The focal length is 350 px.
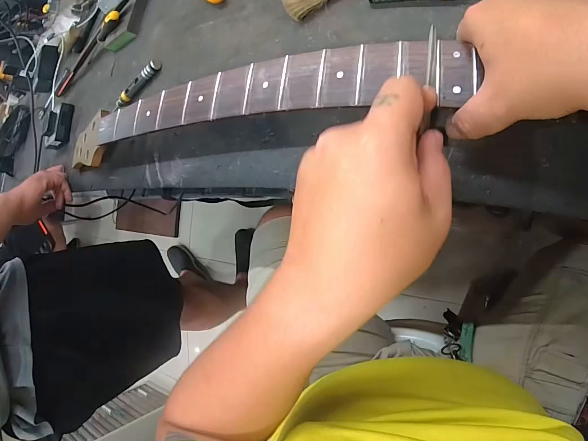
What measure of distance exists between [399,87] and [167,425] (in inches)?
13.16

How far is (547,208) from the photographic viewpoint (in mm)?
195

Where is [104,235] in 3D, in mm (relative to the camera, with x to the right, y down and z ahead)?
(-1079, 45, 1745)

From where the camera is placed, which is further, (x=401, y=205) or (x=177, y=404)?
(x=177, y=404)

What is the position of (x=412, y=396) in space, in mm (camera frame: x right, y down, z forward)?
(113, 174, 296)

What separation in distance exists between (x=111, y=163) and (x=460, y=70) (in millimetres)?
459

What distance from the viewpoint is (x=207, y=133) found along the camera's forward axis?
355 mm

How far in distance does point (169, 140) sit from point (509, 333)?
0.50 m

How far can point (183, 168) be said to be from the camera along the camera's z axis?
370mm

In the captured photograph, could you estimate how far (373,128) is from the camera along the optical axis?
0.16 m

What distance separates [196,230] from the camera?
4.557 ft

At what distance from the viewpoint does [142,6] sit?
1.467 ft

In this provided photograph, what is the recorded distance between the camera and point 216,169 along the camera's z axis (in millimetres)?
344

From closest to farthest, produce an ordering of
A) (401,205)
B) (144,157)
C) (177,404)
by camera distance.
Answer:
(401,205), (177,404), (144,157)

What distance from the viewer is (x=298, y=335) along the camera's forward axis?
0.630ft

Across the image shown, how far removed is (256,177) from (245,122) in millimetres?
57

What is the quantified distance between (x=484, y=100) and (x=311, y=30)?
192mm

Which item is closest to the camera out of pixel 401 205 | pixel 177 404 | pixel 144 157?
pixel 401 205

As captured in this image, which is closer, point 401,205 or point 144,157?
point 401,205

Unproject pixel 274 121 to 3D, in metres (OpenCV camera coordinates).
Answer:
(-0.020, -0.091, 0.309)

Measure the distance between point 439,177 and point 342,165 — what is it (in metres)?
0.06

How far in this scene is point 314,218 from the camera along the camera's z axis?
0.18 m
